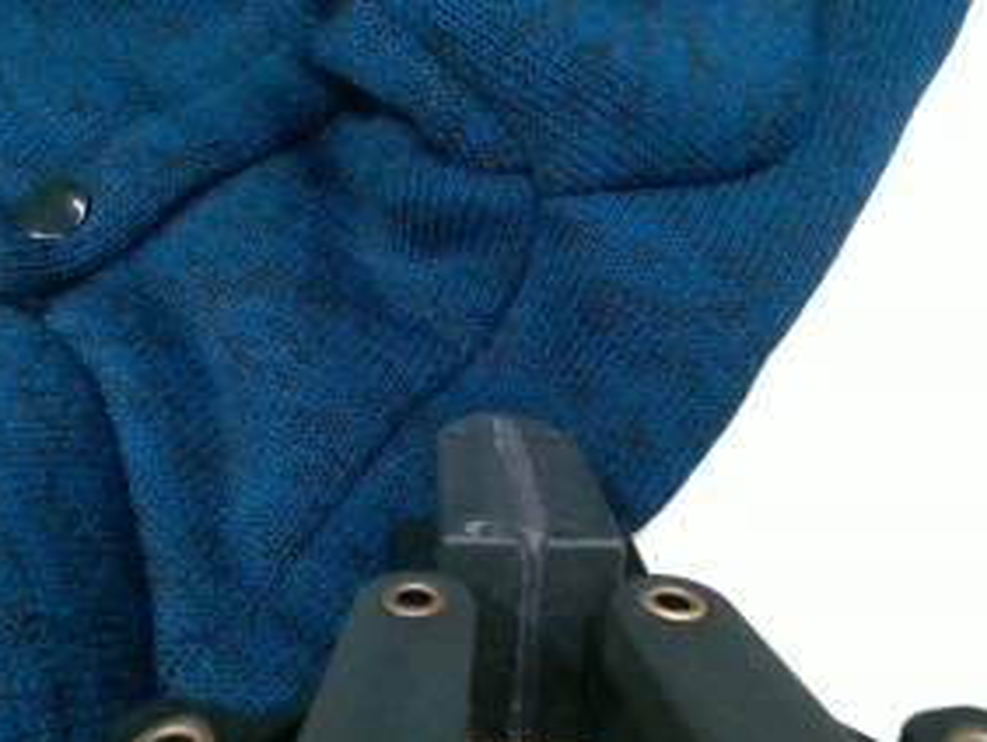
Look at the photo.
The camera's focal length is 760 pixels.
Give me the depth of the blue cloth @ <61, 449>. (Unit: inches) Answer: 4.0 inches
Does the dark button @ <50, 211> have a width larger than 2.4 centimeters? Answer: No
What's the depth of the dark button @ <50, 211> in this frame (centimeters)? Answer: 12.1 centimeters
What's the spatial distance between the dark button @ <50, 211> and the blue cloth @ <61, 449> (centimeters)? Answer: 4.3 centimeters
